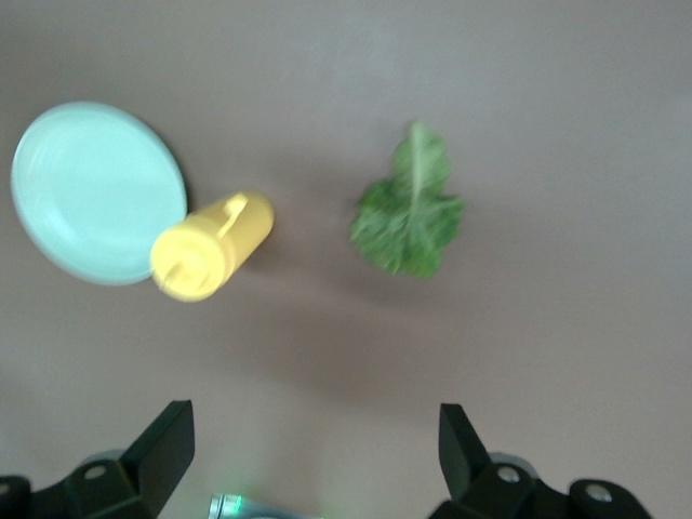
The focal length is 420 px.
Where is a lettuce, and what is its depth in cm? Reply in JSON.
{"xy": [408, 216], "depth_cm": 46.0}
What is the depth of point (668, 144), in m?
0.43
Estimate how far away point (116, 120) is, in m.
0.45
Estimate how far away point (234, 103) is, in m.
0.45
